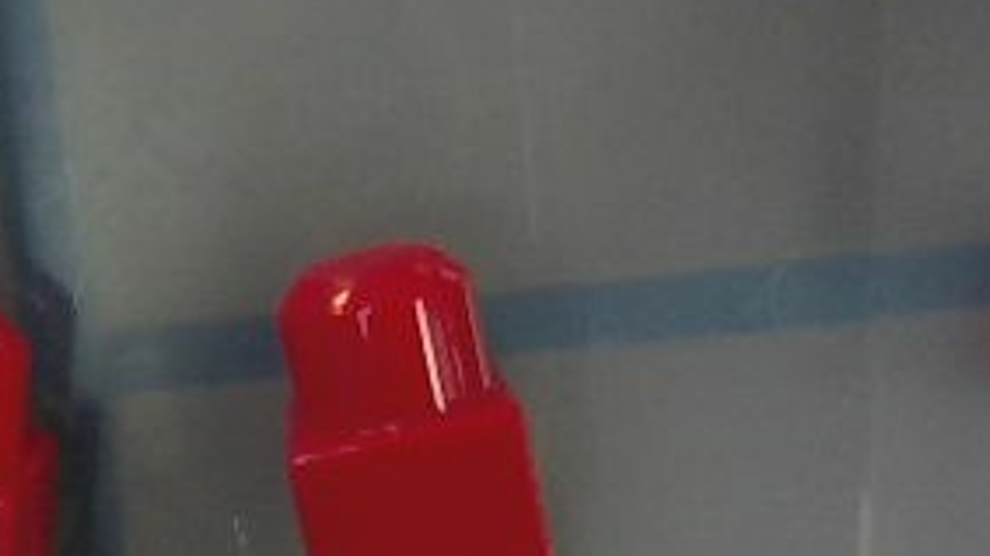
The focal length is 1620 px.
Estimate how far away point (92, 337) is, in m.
0.237
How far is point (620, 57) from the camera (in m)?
0.229
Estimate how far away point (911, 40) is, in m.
0.229
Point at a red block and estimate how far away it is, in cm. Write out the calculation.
Location: (425, 498)
Edges: (293, 502), (529, 451)
Apparent span = sqrt((529 - 293)**2 + (502 - 451)**2) = 241 px
Actual span ~ 3.0 cm
Distance = focal length * actual span / apparent span = 1620 * 3.0 / 241 = 20.2 cm
